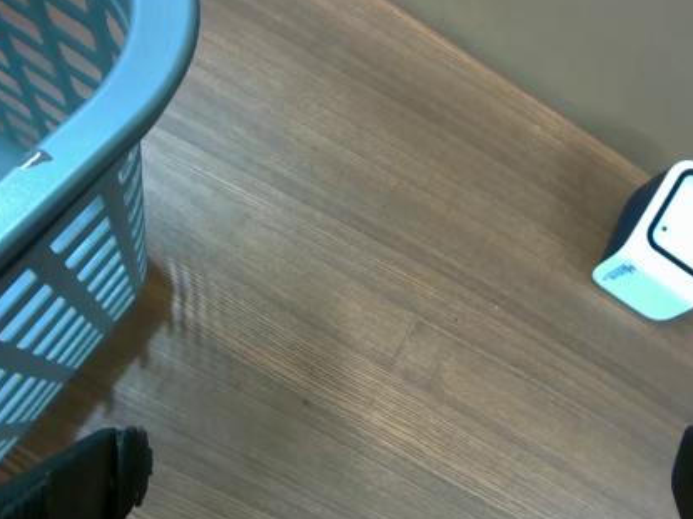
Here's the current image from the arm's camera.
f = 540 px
Of the spot at (142,222) and the spot at (346,312), the more remote from the camera is the spot at (346,312).
The spot at (157,197) lies at roughly 451 mm from the camera.
As the crow flies, the spot at (257,496) to the spot at (122,32) is 310 mm.
Of the spot at (257,496) and the spot at (411,114), the shallower in depth is the spot at (257,496).
Of the spot at (122,32) and the spot at (608,174), the one farther from the camera is the spot at (608,174).
The distance from the spot at (157,197) to the spot at (411,114) is 242 mm.
